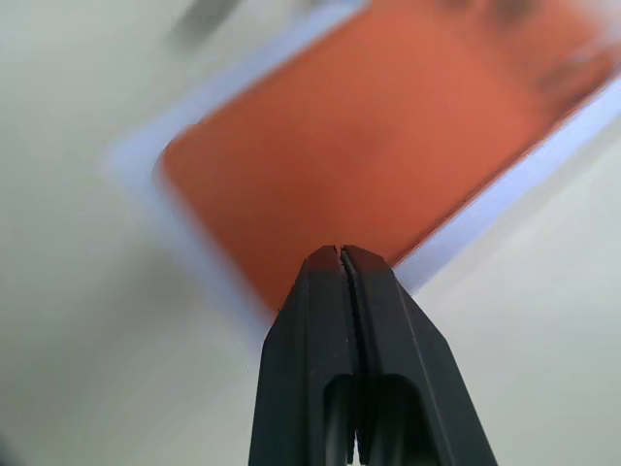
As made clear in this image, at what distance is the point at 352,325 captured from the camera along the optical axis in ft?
0.223

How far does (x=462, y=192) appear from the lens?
11.3 cm

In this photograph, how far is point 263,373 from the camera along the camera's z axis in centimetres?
6.2

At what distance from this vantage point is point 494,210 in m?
0.122

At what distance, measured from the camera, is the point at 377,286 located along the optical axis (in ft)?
0.236

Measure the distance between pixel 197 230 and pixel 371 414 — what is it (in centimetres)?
6.6

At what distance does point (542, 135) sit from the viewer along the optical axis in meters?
0.123

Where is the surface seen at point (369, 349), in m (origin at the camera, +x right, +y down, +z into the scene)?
(0.010, 0.019, 0.062)

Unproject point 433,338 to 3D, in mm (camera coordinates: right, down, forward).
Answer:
(22, 18, 65)

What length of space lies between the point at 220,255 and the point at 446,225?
6.5 cm

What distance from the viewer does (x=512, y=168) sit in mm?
118

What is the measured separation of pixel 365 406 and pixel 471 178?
80 millimetres

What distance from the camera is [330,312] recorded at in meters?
0.067

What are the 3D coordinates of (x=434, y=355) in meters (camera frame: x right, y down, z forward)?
(0.021, 0.020, 0.062)

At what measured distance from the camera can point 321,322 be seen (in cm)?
6.5
